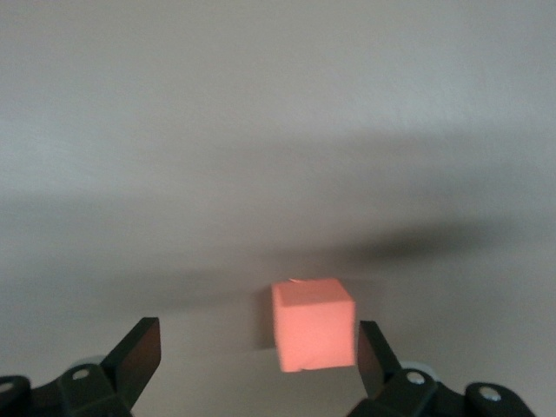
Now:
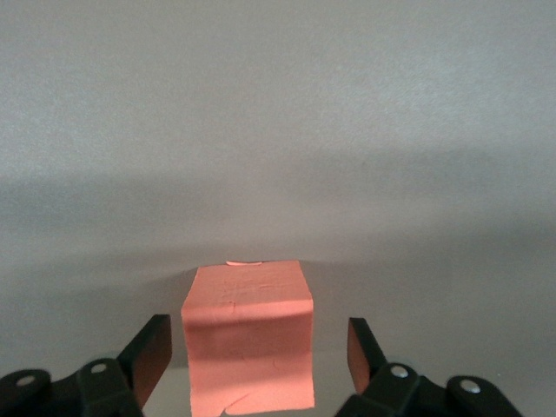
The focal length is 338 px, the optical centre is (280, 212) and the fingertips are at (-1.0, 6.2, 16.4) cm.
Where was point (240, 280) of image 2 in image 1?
[302, 290]
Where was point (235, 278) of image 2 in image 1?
[299, 289]
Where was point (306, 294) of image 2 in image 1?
[348, 298]
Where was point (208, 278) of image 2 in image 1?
[281, 289]
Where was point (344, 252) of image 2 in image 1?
[367, 272]
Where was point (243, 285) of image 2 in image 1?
[305, 293]
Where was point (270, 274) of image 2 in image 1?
[320, 286]
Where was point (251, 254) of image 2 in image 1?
[304, 274]
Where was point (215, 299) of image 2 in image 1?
[291, 300]
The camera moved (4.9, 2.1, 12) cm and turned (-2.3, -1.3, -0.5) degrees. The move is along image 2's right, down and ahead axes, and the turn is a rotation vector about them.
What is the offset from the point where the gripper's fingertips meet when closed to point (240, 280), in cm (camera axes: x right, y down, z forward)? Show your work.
Match in image 1: (302, 290)
Lens distortion: small
With the camera's turn undone = (302, 290) rotated by (2.3, 1.3, 0.5) degrees = (309, 276)
Shift in x = 309 - 240 = 69 px
Pixels from centre = 309 - 280 = 29 px
Depth = (focal length * move right - pixels from centre * move ahead) / shift = (338 * 4.9 - 29 * 12) / 69 = (1656.2 - 348) / 69 = 1308.2 / 69 = 19.0 cm
Right of the camera = (x - centre x) * depth / focal length = (240 - 280) * 19.0 / 338 = -2.2 cm
Down from the camera = (y - centre y) * depth / focal length = (280 - 212) * 19.0 / 338 = 3.8 cm
From the fingertips = (right, down, depth) - fingertips = (-2.2, 3.8, 19.0) - (-1.0, 6.2, 16.4) = (-1.2, -2.4, 2.6) cm
Between the fingers? no
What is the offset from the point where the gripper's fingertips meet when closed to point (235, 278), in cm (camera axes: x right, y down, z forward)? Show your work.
Match in image 1: (299, 289)
Lens distortion: small
With the camera's turn undone = (299, 289) rotated by (2.3, 1.3, 0.5) degrees = (306, 275)
Shift in x = 306 - 235 = 71 px
Pixels from centre = 306 - 280 = 26 px
Depth = (focal length * move right - pixels from centre * move ahead) / shift = (338 * 4.9 - 26 * 12) / 71 = (1656.2 - 312) / 71 = 1344.2 / 71 = 18.9 cm
Right of the camera = (x - centre x) * depth / focal length = (235 - 280) * 18.9 / 338 = -2.5 cm
Down from the camera = (y - centre y) * depth / focal length = (278 - 212) * 18.9 / 338 = 3.7 cm
From the fingertips = (right, down, depth) - fingertips = (-2.5, 3.7, 18.9) - (-1.0, 6.2, 16.4) = (-1.5, -2.5, 2.5) cm
Between the fingers? no
